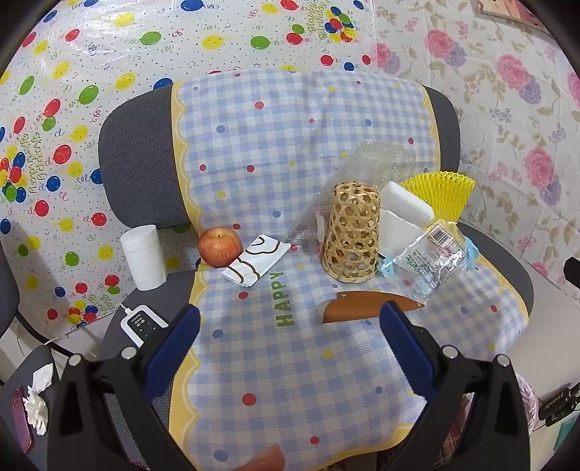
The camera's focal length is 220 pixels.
> If the white foam block near column 397, row 233 tows the white paper roll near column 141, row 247 behind it, which way is the pair heading in the image, left or right?
Right
> To close the gap between the white foam block near column 397, row 233 and the red apple by moving only the white foam block near column 397, row 233, which way should the arm slide it in the image, right or left?
Left
